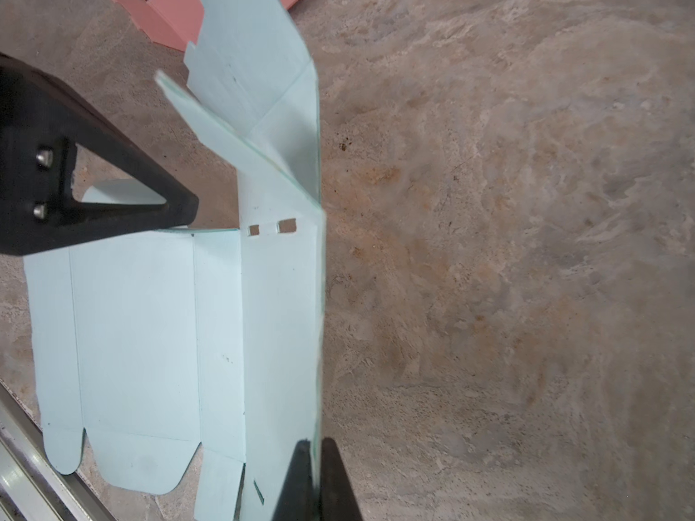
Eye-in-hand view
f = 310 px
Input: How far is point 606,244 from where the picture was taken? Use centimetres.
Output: 23 cm.
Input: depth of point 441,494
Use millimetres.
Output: 196 mm.
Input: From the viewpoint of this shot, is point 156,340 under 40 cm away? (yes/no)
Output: Yes.
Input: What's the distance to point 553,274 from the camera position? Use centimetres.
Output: 22 cm.
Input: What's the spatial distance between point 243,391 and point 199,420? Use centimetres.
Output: 4 cm.
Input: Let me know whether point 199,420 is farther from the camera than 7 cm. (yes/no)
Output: Yes.
